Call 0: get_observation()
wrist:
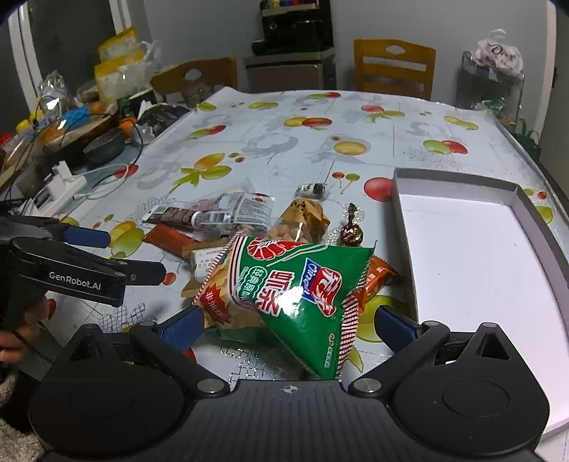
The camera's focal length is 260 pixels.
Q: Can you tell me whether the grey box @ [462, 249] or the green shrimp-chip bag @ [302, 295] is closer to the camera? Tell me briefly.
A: the green shrimp-chip bag
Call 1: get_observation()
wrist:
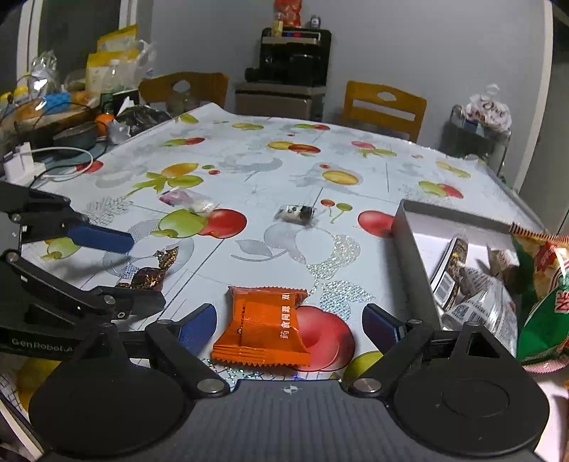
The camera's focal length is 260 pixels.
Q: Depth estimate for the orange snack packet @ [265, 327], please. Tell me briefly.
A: Looks like 14.2cm.
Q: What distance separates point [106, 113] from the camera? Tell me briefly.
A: It's about 54.8cm away.
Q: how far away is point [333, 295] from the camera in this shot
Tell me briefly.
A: Maybe 19.5cm.
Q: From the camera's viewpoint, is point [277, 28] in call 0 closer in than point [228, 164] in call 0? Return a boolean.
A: false
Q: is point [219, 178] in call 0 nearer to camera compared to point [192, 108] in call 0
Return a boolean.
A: true
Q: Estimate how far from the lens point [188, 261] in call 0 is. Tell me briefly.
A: Somewhere near 27.7cm.
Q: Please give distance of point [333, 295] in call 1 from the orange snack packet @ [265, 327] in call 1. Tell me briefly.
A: Looks like 7.1cm.
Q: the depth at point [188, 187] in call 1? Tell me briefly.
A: The depth is 32.3cm.
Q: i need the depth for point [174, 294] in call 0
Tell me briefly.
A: Looks like 24.7cm.
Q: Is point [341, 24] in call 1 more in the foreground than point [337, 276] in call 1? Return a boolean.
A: false
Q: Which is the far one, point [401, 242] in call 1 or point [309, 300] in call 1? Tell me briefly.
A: Point [401, 242] in call 1, by depth.
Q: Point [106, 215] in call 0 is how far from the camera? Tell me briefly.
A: Maybe 37.3cm.
